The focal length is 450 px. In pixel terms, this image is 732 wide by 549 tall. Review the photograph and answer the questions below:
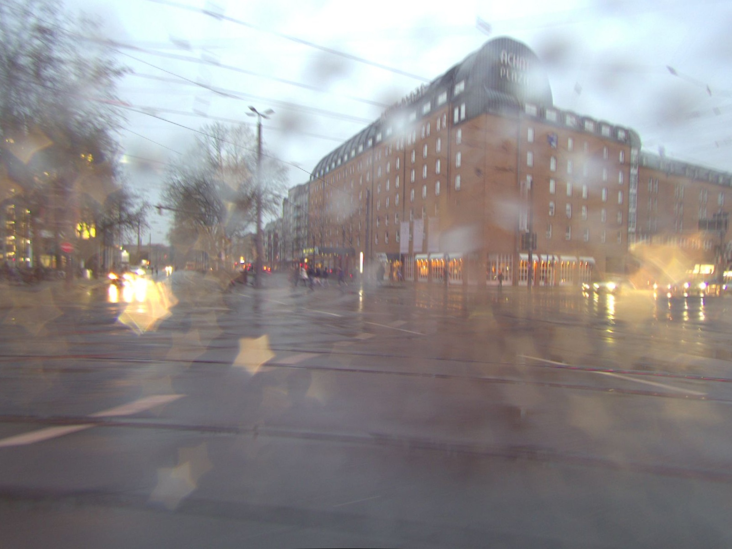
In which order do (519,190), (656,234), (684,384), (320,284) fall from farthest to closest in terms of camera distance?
(656,234) > (519,190) > (320,284) > (684,384)

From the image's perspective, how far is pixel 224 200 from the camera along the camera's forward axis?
56835mm

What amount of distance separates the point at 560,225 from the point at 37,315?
187 ft

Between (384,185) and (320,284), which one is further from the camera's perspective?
(384,185)

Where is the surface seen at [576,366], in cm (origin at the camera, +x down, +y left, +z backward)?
(150, -357, -779)

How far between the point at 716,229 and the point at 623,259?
31009 millimetres

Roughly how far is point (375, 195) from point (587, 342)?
6922cm

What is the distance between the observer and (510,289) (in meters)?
51.4

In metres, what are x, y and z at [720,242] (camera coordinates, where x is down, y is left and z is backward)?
(-2.59, -29.95, -39.21)

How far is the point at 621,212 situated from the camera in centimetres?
6716

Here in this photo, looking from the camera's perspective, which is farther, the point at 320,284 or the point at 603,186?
the point at 603,186

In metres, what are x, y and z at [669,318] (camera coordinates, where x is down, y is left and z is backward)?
(3.35, -24.01, -36.54)

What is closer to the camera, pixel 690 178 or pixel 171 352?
pixel 171 352

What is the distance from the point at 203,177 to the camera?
198ft

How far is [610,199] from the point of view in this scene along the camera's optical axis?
65547mm

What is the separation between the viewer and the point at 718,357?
873 centimetres

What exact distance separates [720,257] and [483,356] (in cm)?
4159

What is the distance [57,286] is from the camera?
95.8 ft

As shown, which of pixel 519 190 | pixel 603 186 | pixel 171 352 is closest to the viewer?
pixel 171 352

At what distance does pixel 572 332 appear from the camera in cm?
1154

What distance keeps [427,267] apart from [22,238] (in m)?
45.4

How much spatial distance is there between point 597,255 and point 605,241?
266 cm

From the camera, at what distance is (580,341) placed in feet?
33.5
